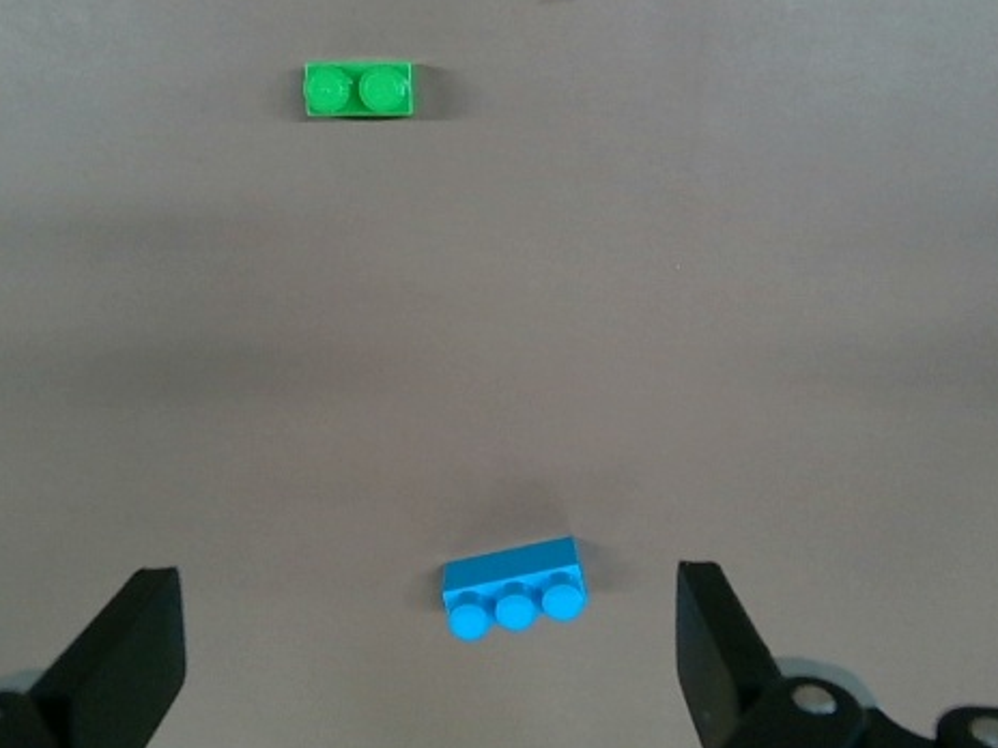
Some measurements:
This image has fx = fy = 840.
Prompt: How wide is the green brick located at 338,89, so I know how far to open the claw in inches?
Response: roughly 1.2 inches

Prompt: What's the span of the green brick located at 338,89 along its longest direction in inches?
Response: roughly 2.4 inches

